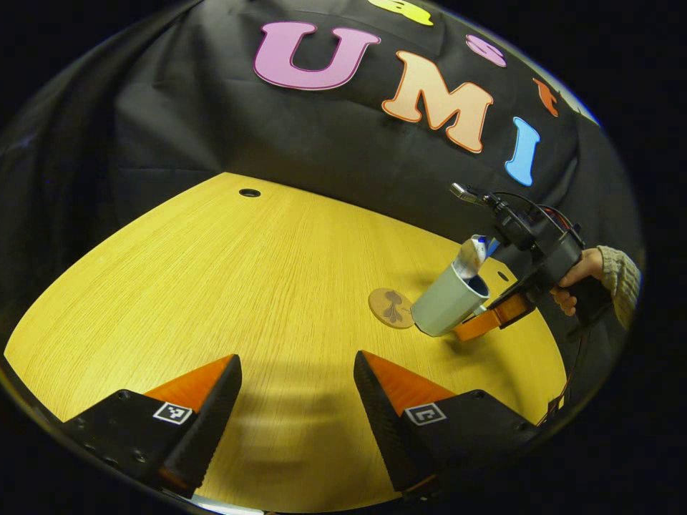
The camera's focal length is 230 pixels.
Query: How much farther into the scene does pixel (386, 229) lie than pixel (181, 282)? Round it.
Result: About 38 cm.
Query: Does pixel (278, 233) appear deeper in the image than pixel (437, 296)? (Y/N)
Result: Y.
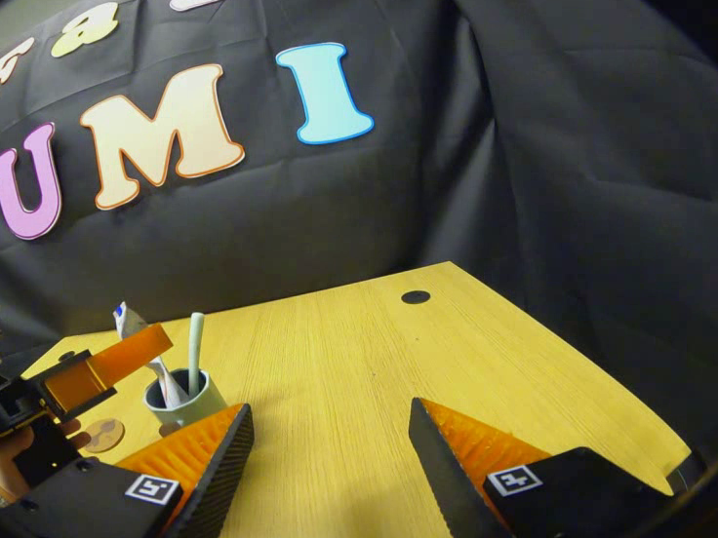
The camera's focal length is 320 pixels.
Query: How much farther into the scene does pixel (512, 259) lie than pixel (498, 454)? Round it.
Result: About 70 cm.
Query: Does pixel (116, 452) appear deeper in the image than pixel (160, 291)? (Y/N)
Result: N.
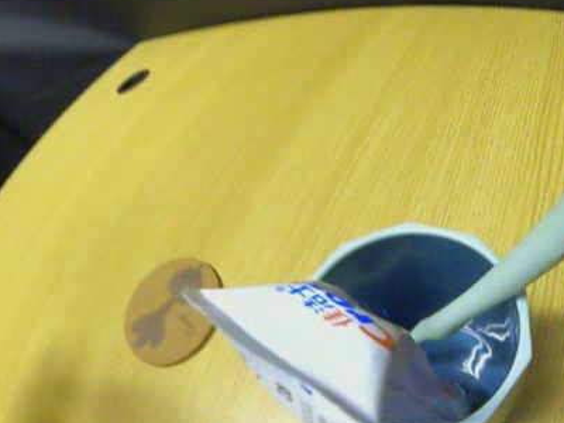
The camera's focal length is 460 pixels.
Query: Does pixel (137, 398) appear deeper in the image than pixel (169, 223)? (Y/N)
Result: N.
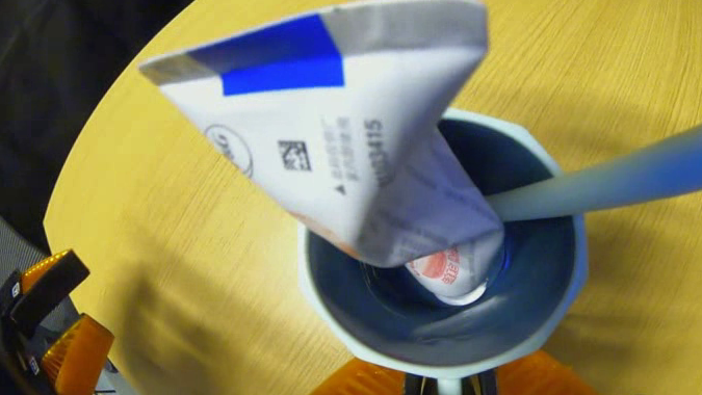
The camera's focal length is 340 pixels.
Query: Does pixel (639, 283) appear deeper in the image than pixel (264, 351)? (Y/N)
Result: N.
